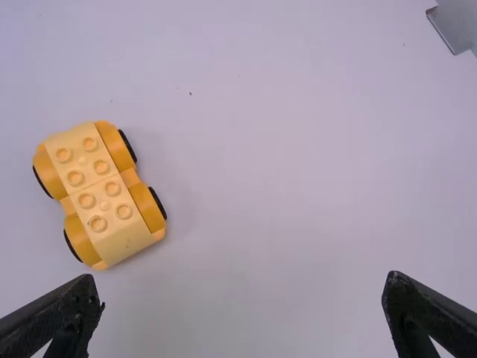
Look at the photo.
> how far r the fingers from the pale yellow top block near (78, 153)
In centimeters, please.
14.0 centimetres.
